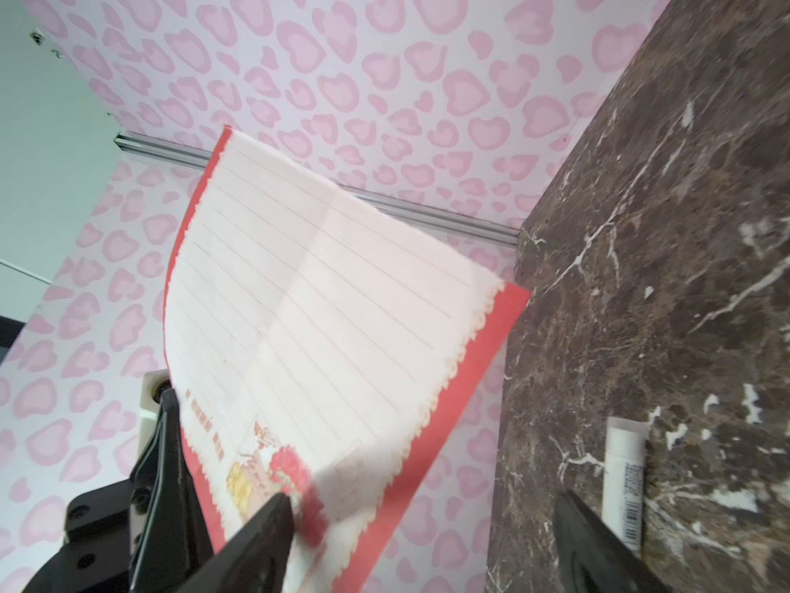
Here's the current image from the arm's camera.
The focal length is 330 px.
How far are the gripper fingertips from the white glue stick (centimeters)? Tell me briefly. 22 cm away.
